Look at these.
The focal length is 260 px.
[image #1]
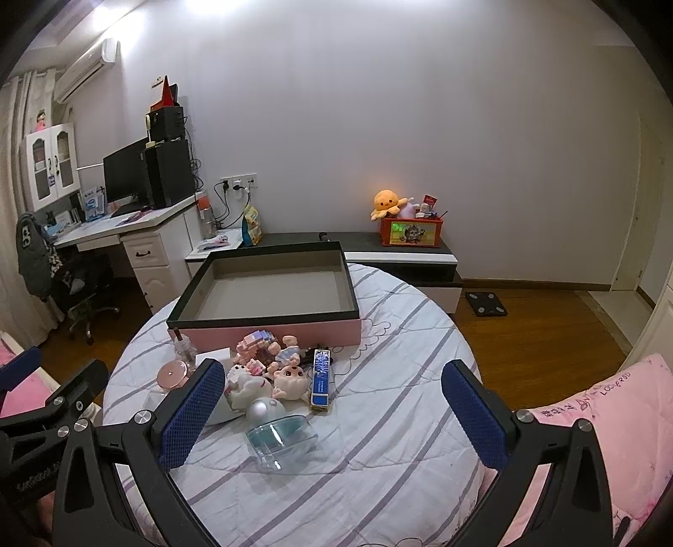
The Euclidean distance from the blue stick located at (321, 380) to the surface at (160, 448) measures 25 cm.
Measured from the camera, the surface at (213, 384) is 9 cm away.
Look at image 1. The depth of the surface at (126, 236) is 104 cm.
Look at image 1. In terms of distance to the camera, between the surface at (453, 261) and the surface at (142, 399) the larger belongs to the surface at (453, 261).
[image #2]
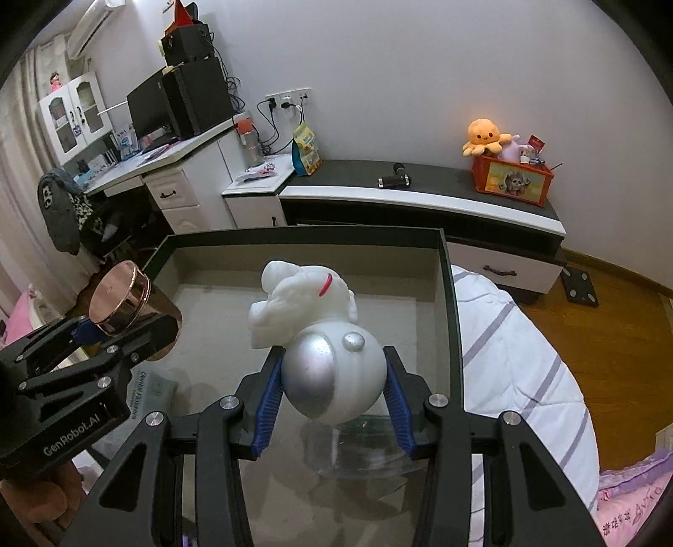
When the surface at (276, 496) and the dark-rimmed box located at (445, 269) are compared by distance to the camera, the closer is the surface at (276, 496).
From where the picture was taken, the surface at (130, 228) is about 133 cm away.
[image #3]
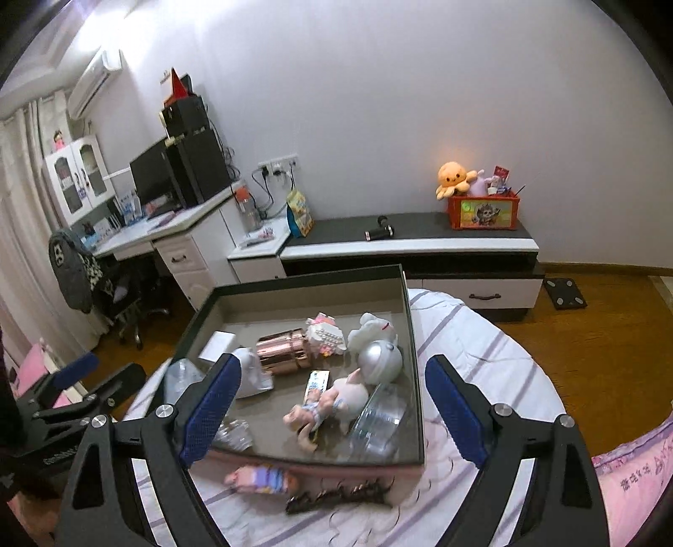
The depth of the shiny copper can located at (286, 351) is 26 cm.
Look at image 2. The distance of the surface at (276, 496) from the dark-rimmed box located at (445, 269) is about 19 cm.
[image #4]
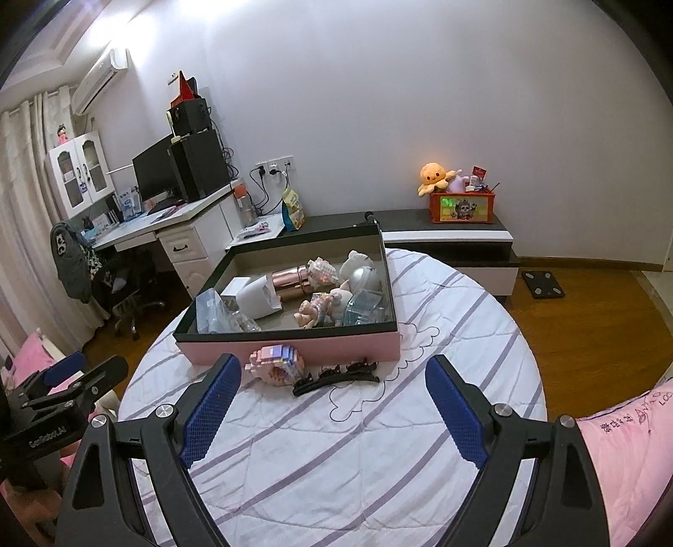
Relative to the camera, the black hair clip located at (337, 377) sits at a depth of 26 cm.
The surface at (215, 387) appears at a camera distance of 9 cm.
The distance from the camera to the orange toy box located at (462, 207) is 109 cm.
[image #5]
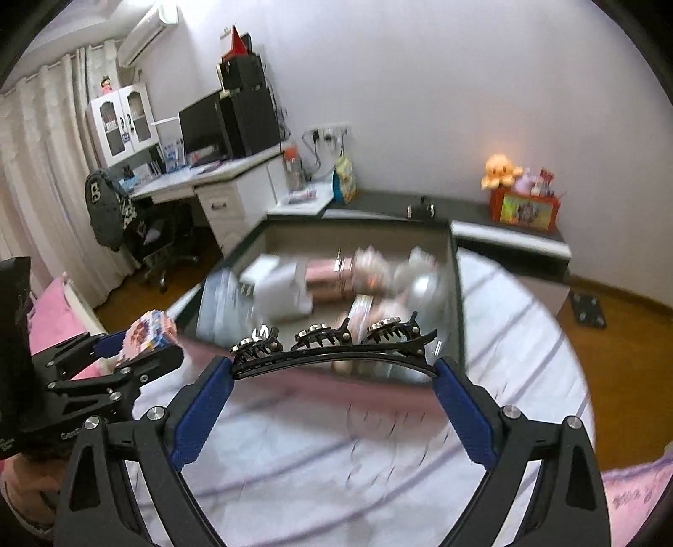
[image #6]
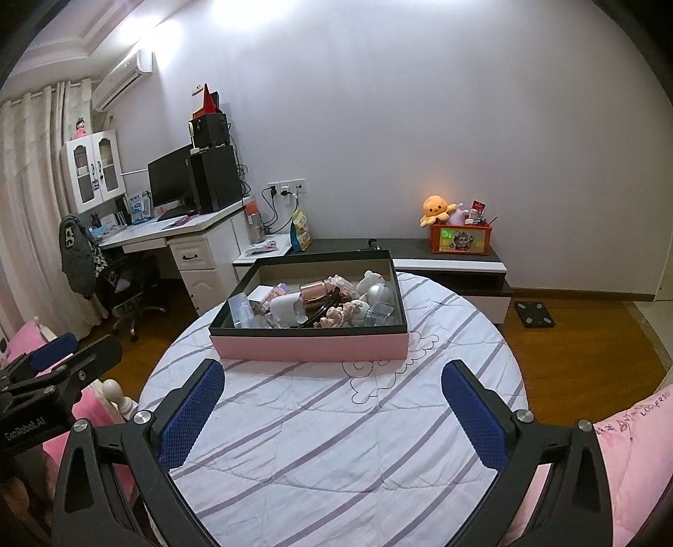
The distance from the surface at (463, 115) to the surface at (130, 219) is 276 cm.
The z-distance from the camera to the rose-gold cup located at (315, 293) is 43 cm.
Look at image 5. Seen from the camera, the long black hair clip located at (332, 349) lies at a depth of 11 cm.
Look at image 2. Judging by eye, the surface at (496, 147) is 70 cm from the camera.
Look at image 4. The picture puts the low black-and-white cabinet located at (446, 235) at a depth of 107 cm.
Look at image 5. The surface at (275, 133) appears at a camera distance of 124 cm.
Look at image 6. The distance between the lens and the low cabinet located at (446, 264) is 117 cm.
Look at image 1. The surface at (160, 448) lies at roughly 5 cm from the camera.
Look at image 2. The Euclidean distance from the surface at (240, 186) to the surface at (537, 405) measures 122 cm.
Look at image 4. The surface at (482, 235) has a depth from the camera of 102 cm.
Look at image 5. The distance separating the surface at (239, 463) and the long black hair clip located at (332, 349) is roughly 16 cm.
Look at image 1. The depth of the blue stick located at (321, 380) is 29 cm.
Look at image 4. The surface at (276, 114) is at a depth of 117 cm.
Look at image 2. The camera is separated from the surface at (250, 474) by 14 cm.
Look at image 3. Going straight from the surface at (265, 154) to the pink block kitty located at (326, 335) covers 129 cm.
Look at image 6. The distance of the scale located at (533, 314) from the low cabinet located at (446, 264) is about 79 cm.
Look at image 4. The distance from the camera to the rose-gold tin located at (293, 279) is 36 cm.
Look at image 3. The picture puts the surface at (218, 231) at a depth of 120 cm.
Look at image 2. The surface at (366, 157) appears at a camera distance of 112 cm.
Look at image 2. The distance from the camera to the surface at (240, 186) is 106 cm.
